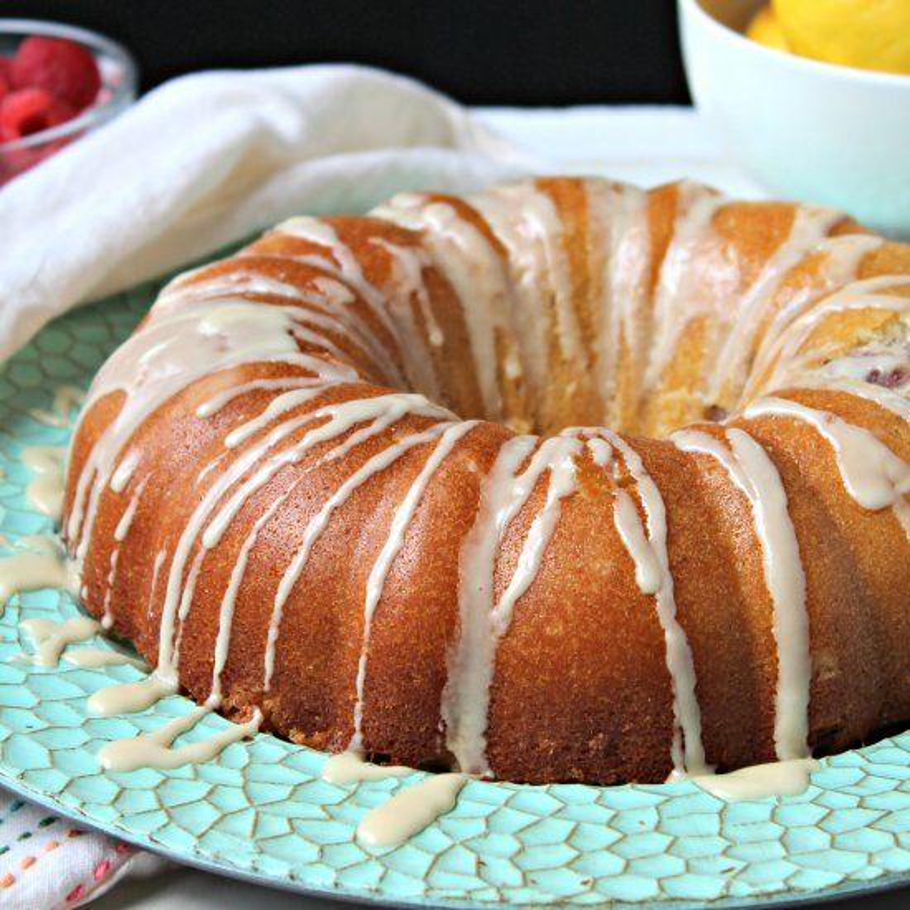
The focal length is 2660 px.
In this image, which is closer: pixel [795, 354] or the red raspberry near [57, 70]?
pixel [795, 354]

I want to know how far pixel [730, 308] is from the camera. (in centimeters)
56.9 centimeters

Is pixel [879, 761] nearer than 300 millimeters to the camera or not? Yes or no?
no

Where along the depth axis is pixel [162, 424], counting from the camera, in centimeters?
52.2 centimeters

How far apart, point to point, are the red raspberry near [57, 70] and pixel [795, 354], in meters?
0.262 meters

